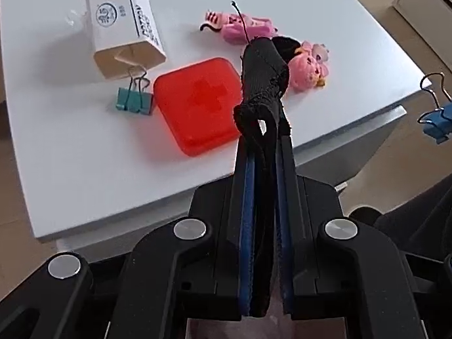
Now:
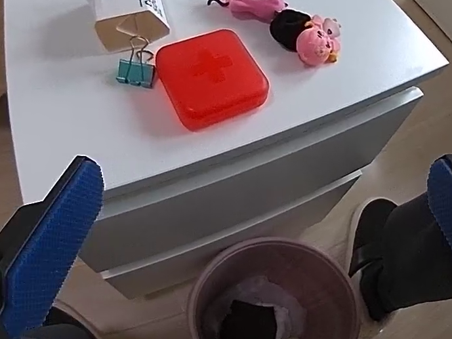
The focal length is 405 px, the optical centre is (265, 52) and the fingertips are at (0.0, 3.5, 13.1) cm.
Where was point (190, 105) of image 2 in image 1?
[188, 133]
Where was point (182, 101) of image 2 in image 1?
[181, 129]
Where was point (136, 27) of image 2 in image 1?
[133, 55]
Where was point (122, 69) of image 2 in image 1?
[121, 96]
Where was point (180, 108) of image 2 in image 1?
[179, 135]
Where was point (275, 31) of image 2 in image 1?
[267, 57]
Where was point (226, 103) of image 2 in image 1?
[223, 130]
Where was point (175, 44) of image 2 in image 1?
[172, 73]
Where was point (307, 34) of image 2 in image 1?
[297, 61]
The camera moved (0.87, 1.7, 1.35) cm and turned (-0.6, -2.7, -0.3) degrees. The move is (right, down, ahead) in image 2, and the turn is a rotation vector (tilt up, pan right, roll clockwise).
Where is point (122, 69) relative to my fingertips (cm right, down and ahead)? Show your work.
In image 1: (121, 96)
Lens distortion: too large to triangulate
Estimated depth: about 26.3 cm
Right of the camera: about -9.8 cm
Down from the camera: about 1.2 cm
From the fingertips = (right, down, depth) - fingertips = (-9.8, 1.2, 26.3) - (0.0, 3.5, 13.1) = (-9.8, -2.3, 13.2) cm
Between the fingers? no
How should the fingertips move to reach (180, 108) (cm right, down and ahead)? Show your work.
In image 1: (179, 135)
Lens distortion: too large to triangulate
Estimated depth: about 24.1 cm
Right of the camera: about -5.2 cm
Down from the camera: about 3.4 cm
From the fingertips = (right, down, depth) - fingertips = (-5.2, 3.4, 24.1) - (0.0, 3.5, 13.1) = (-5.2, -0.1, 11.0) cm
Between the fingers? no
